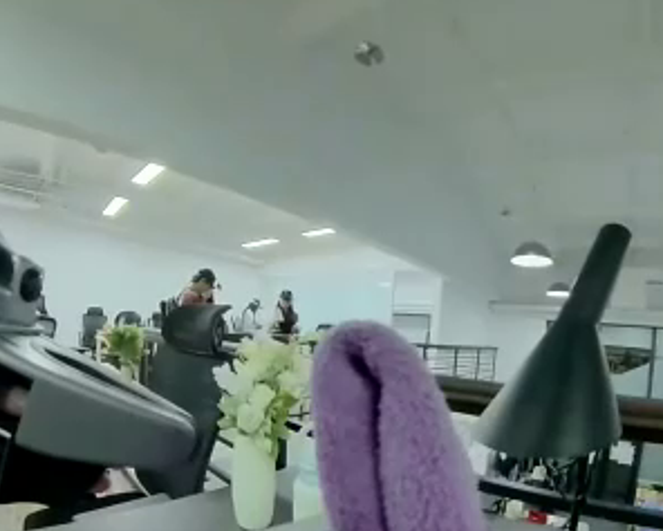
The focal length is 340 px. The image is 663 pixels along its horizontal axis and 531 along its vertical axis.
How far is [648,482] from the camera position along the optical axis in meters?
4.405

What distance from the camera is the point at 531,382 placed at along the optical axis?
27.1 cm

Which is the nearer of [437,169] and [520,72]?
[520,72]

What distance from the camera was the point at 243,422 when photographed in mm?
451

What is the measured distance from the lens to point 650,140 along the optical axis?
2.527m

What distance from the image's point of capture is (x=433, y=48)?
8.543ft

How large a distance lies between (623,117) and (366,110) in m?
2.573

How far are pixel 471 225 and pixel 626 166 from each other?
2.375 m

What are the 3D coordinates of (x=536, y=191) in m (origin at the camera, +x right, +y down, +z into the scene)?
(2.678, -1.101, 3.992)

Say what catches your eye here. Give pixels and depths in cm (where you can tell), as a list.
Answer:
- lamp (570, 377): 24.5 cm
- cloth (397, 489)

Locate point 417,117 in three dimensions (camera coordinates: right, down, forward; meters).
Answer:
(0.845, -1.579, 3.406)

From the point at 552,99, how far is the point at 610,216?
8.117 feet

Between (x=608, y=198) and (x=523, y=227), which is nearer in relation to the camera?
(x=608, y=198)

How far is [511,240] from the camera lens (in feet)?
17.410

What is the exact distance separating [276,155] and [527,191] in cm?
323.9

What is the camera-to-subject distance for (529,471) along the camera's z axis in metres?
5.841

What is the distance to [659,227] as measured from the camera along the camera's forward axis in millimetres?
3629
